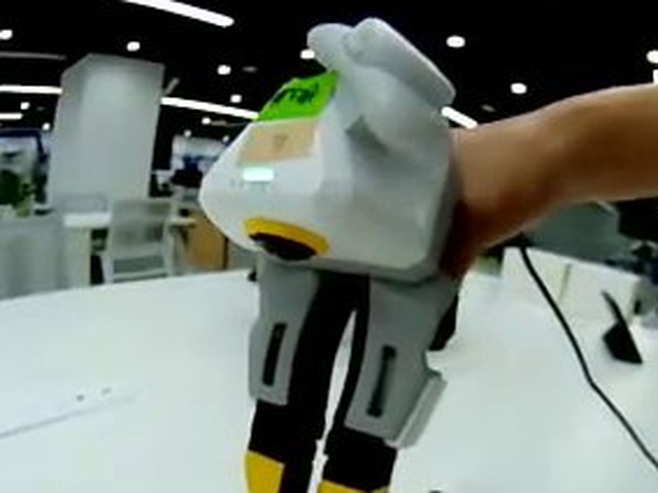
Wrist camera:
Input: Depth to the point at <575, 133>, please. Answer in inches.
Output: 7.8 inches.
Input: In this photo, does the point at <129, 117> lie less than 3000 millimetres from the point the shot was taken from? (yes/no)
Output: No.
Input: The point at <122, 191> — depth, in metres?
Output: 5.611 metres.
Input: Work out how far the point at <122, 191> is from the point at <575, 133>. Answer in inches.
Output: 238.1 inches.
